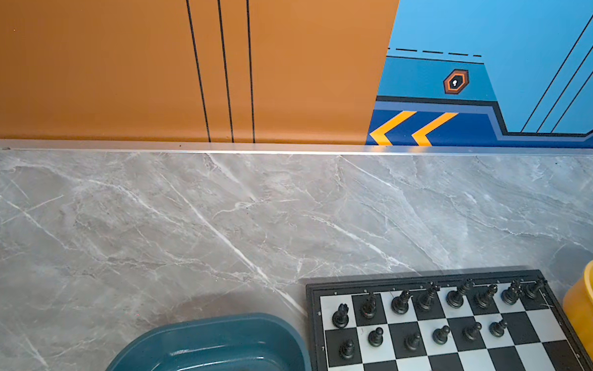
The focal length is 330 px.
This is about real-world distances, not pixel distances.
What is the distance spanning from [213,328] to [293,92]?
0.354 m

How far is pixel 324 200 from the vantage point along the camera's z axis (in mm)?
494

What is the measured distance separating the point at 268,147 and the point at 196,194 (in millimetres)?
139

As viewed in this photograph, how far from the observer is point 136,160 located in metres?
0.529

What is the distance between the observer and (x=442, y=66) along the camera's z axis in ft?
1.699

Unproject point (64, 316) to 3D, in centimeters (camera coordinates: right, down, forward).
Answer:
(-23.4, 12.7, 37.4)

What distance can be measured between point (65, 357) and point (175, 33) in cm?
37.1

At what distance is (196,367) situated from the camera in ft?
1.096

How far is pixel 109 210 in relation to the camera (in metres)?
0.465

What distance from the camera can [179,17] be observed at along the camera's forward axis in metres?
0.461

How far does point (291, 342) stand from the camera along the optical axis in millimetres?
301

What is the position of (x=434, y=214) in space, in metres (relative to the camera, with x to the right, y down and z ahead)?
(0.215, 0.042, 0.487)

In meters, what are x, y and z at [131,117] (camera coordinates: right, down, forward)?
(-0.248, -0.096, 0.558)

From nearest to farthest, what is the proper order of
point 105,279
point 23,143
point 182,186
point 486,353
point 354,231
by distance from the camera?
1. point 486,353
2. point 105,279
3. point 354,231
4. point 182,186
5. point 23,143

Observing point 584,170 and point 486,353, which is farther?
point 584,170

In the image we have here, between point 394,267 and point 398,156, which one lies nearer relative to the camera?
point 394,267

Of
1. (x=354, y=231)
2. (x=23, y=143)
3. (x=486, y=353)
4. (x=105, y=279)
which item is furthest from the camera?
(x=23, y=143)

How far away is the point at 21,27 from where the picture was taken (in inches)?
18.29

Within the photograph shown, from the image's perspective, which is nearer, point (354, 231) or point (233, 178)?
point (354, 231)

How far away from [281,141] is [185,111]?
0.156 meters

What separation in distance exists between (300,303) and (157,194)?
247mm

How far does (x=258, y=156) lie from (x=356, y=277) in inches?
9.66

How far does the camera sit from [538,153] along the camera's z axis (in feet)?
1.977
